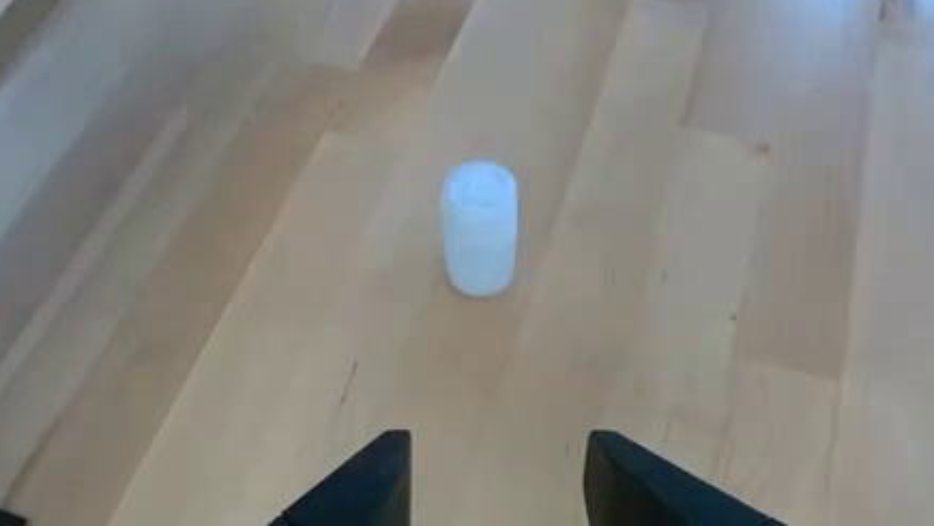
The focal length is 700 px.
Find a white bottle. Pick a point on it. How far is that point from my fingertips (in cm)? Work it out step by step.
Where the fingertips would meet: pixel (497, 473), depth: about 11.0 cm
White bottle: pixel (475, 226), depth: about 29.2 cm
Forward = object depth - fingertip depth = 29.2 - 11.0 = 18.2 cm
Right of the fingertips: about 0.8 cm
Down from the fingertips: about -7.2 cm
Total distance = sqrt(forward^2 + right^2 + down^2) = sqrt(18.2^2 + 0.8^2 + (-7.2)^2) = 19.6 cm
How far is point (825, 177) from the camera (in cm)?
35.6
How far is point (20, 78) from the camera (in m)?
0.43
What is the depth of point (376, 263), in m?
0.35
